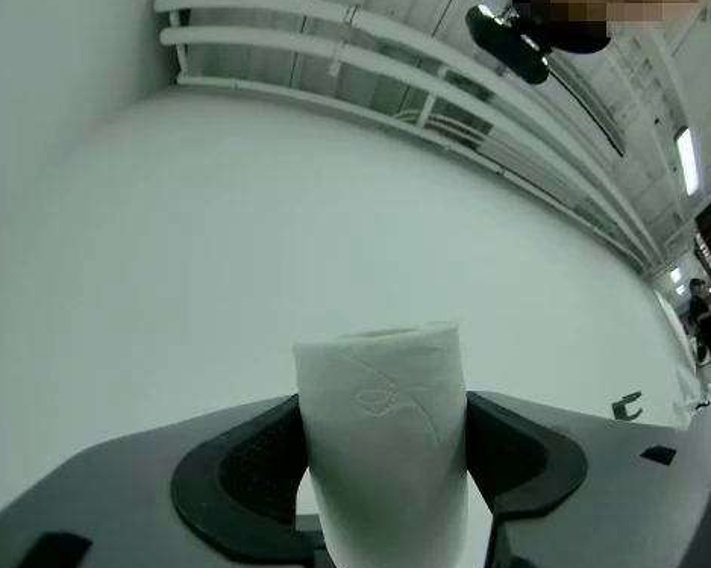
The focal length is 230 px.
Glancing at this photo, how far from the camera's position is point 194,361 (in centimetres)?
32.7

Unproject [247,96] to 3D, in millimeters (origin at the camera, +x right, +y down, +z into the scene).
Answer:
(-567, -955, 931)

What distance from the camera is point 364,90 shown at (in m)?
1.096

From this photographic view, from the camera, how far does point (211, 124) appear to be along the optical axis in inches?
27.41

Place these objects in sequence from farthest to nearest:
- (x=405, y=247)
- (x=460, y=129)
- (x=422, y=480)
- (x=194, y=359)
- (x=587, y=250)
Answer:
(x=587, y=250) → (x=460, y=129) → (x=405, y=247) → (x=194, y=359) → (x=422, y=480)

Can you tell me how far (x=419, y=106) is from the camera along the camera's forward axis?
1.115 m

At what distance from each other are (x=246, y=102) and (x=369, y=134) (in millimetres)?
618

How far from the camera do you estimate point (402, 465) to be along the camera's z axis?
8.1cm

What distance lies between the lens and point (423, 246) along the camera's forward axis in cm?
64.9

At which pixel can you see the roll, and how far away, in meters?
(382, 450), 0.081 meters

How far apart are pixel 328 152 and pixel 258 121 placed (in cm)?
33.9

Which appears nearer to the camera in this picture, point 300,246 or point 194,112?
point 300,246

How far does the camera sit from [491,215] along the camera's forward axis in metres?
0.931

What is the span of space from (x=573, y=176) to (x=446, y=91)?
41.75 inches

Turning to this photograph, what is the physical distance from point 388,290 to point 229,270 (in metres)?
0.343

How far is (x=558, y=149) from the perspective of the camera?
0.978 metres

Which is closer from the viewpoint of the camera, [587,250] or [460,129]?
[460,129]

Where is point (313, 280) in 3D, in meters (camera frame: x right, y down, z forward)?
(-0.089, -0.006, 0.476)
